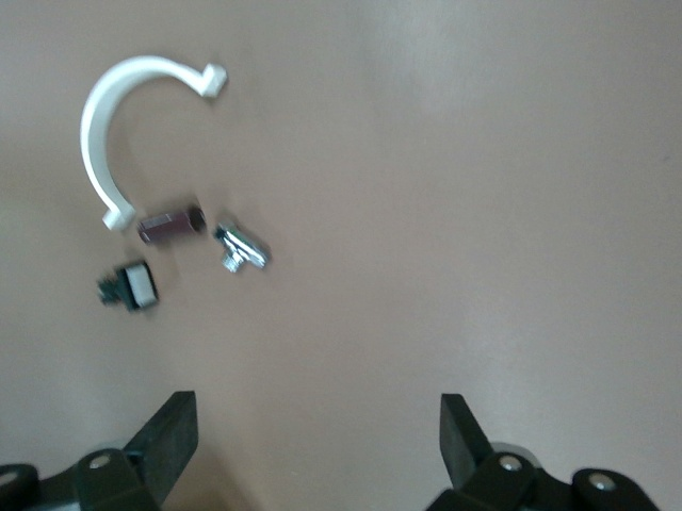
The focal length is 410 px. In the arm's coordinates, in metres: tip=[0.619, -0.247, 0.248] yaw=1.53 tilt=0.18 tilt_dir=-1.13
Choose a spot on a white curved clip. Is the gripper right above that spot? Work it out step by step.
White curved clip: at (94, 128)
Spot straight below the gripper: (375, 278)
Gap right in the picture ≈ -0.285 m
Gap up in the picture ≈ 0.158 m
Picture right, in the arm's axes = (cos(yaw), sin(yaw)) = (cos(1.53), sin(1.53)) = (0.041, 0.999)
Picture up, in the arm's axes = (-sin(yaw), cos(yaw)) = (-0.999, 0.041)
Move = gap right * picture right + gap up * picture up = -0.285 * (0.041, 0.999) + 0.158 * (-0.999, 0.041) = (-0.170, -0.278) m
New position = tip + move = (0.619, -0.247) + (-0.170, -0.278) = (0.449, -0.525) m
Length of the move = sqrt((-0.170)^2 + (-0.278)^2) = 0.326 m
Lined up (within 0.02 m)? 0.326 >= 0.02, so no
